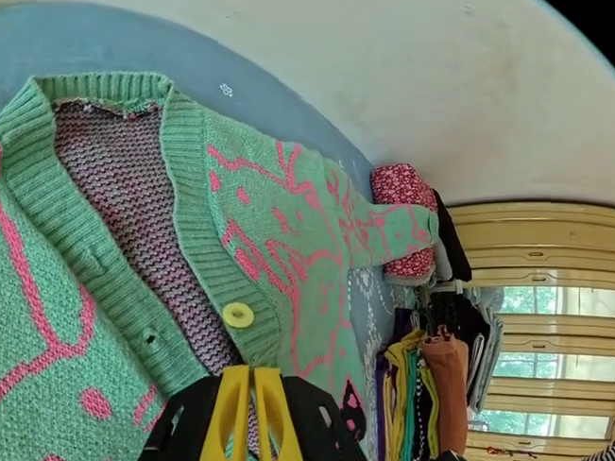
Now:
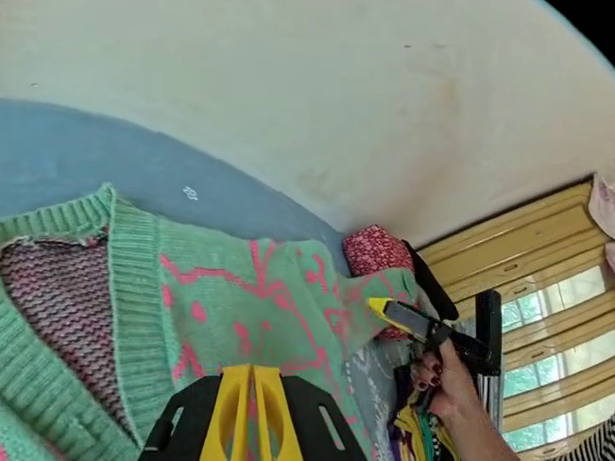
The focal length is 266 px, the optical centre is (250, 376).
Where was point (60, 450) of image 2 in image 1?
[74, 271]
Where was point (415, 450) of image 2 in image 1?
[398, 385]
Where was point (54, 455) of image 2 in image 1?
[69, 270]
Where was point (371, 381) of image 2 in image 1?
[370, 308]
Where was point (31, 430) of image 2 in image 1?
[54, 247]
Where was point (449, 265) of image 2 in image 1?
[474, 231]
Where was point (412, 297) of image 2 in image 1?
[431, 239]
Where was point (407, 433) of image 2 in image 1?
[394, 367]
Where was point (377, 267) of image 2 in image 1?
[400, 203]
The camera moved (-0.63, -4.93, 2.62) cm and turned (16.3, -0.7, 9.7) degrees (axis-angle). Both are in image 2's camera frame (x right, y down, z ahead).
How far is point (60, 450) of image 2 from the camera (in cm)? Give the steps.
Match in image 1: (74, 271)
Lens distortion: too large to triangulate
Estimated depth ~ 12.5 cm
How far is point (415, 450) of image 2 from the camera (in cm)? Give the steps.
Match in image 1: (398, 385)
Lens distortion: too large to triangulate
Estimated depth ~ 53.7 cm
